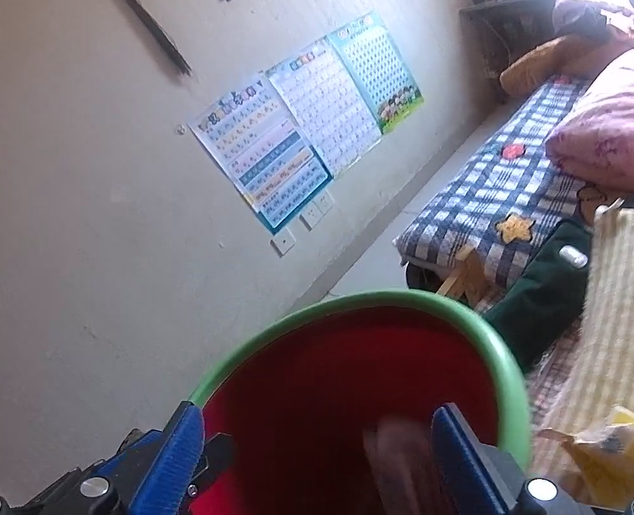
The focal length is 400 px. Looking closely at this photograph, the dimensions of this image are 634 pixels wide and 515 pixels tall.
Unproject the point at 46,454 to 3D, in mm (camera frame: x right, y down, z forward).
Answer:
(-1118, 761, 1185)

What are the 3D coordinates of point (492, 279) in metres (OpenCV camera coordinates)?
(0.380, 0.040, 0.801)

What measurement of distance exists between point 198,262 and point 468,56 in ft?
6.957

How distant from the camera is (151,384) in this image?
142.8 cm

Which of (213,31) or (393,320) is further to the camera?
(213,31)

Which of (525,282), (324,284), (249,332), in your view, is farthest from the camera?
(324,284)

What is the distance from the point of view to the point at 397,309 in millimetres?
288

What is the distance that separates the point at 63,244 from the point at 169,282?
436 millimetres

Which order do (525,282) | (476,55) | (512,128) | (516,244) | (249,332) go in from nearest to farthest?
(525,282) → (516,244) → (512,128) → (249,332) → (476,55)

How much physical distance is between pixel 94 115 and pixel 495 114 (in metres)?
2.311

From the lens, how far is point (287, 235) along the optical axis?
1.692 meters

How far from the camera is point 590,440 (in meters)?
0.148

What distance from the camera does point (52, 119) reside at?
107.7cm

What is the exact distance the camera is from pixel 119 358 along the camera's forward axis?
4.402 feet

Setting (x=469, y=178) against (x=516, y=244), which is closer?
(x=516, y=244)

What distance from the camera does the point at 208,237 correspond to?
1.491m

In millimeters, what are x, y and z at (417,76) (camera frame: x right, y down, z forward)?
(546, -1023, 1993)

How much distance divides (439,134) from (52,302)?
82.53 inches

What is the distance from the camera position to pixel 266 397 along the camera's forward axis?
1.043ft

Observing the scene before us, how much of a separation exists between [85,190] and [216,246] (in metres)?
0.555

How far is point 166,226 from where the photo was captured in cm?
138.8

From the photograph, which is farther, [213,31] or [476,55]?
[476,55]

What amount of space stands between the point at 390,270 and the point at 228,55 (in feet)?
3.742
